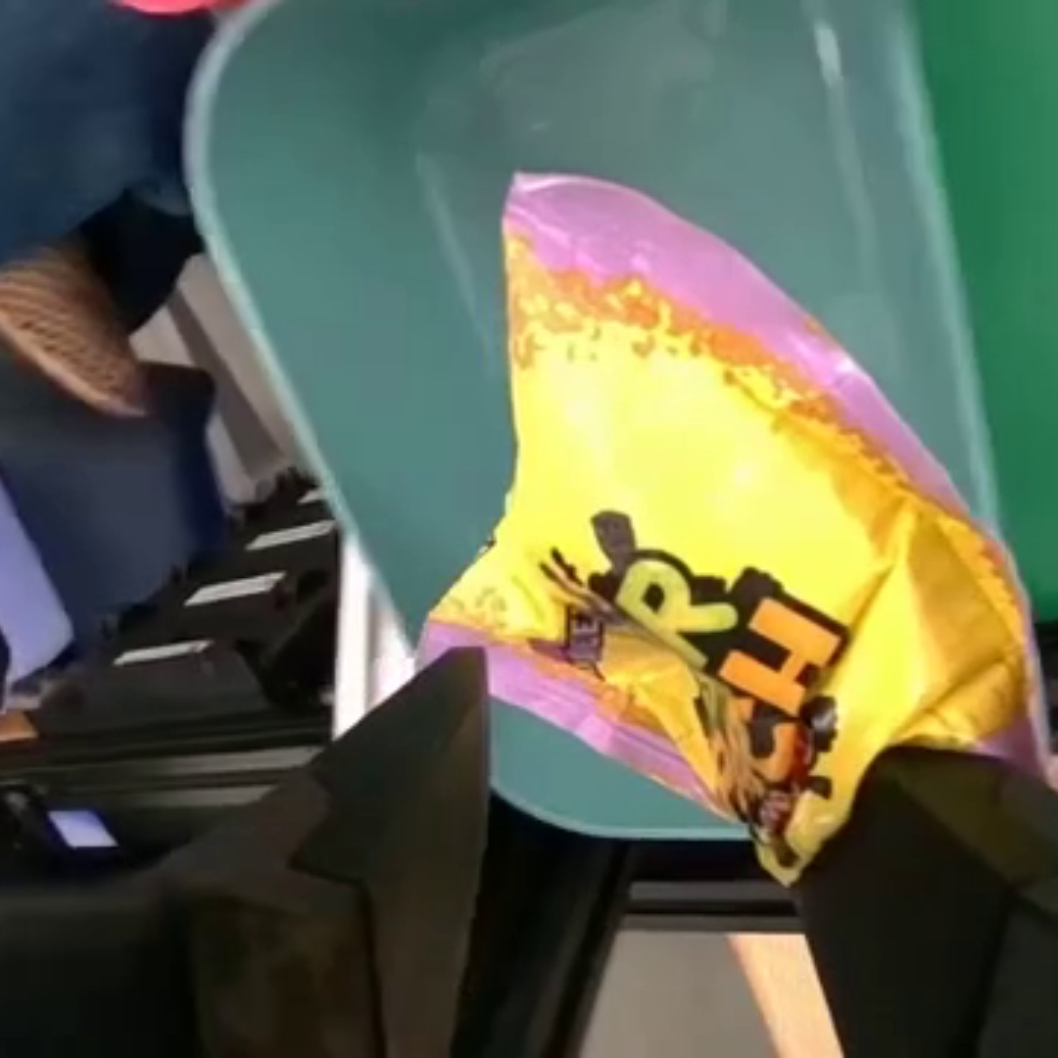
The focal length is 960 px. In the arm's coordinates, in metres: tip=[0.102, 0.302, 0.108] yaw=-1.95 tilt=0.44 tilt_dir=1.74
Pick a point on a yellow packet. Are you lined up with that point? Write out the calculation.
Yellow packet: pixel (739, 603)
Spot straight below the gripper: (633, 684)
Offset right in the picture ≈ 0.012 m
Offset up in the picture ≈ 0.020 m
Picture right, in the arm's axes = (cos(yaw), sin(yaw)) = (cos(-1.95), sin(-1.95)) = (-0.370, -0.929)
Picture up, in the arm's axes = (-sin(yaw), cos(yaw)) = (0.929, -0.370)
Move = offset right · picture right + offset up · picture up = 0.012 · (-0.370, -0.929) + 0.020 · (0.929, -0.370) = (0.014, -0.019) m
Target = tip + move = (0.102, 0.302) + (0.014, -0.019) = (0.116, 0.283) m
Distance to move = √(0.014² + (-0.019)²) = 0.024 m
Lined up (within 0.02 m)? 0.024 ≥ 0.02, so no
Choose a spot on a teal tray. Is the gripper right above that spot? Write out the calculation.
Teal tray: pixel (380, 104)
Spot straight below the gripper: (633, 684)
Offset right in the picture ≈ -0.082 m
Offset up in the picture ≈ 0.043 m
Picture right, in the arm's axes = (cos(yaw), sin(yaw)) = (cos(-1.95), sin(-1.95)) = (-0.370, -0.929)
Picture up, in the arm's axes = (-sin(yaw), cos(yaw)) = (0.929, -0.370)
Move = offset right · picture right + offset up · picture up = -0.082 · (-0.370, -0.929) + 0.043 · (0.929, -0.370) = (0.070, 0.060) m
Target = tip + move = (0.102, 0.302) + (0.070, 0.060) = (0.172, 0.362) m
Distance to move = √(0.070² + 0.060²) = 0.092 m
Lined up (within 0.02 m)? 0.092 ≥ 0.02, so no
